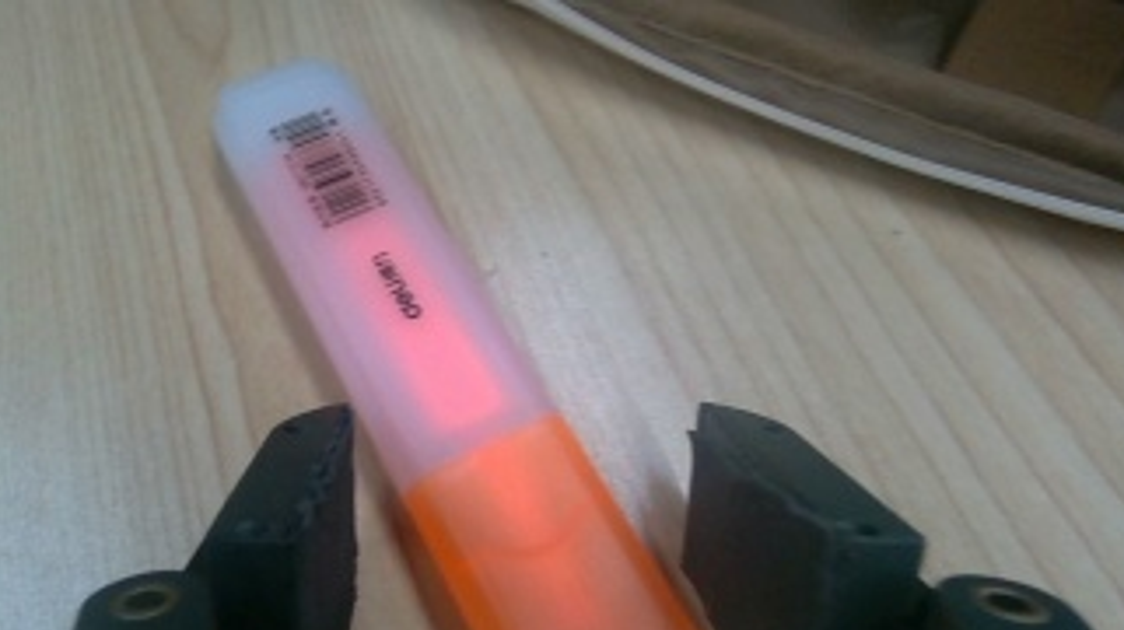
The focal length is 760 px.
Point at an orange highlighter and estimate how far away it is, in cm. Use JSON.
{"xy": [453, 383], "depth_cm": 10.7}
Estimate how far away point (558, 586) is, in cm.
9.6
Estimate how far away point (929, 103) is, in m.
0.13
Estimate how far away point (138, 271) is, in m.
0.13
